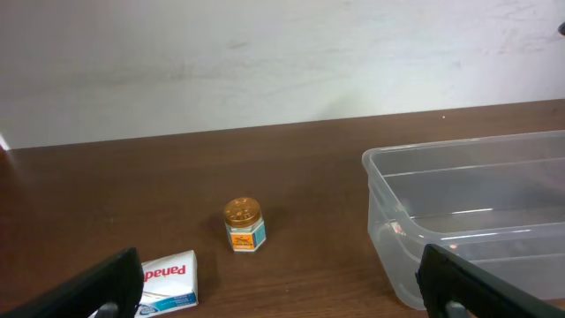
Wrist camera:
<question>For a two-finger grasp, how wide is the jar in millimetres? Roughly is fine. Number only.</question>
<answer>38</answer>
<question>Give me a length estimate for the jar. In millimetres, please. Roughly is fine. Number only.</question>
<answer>59</answer>
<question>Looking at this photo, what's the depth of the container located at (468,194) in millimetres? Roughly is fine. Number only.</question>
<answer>325</answer>
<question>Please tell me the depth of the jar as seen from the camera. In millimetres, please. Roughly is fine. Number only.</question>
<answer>299</answer>
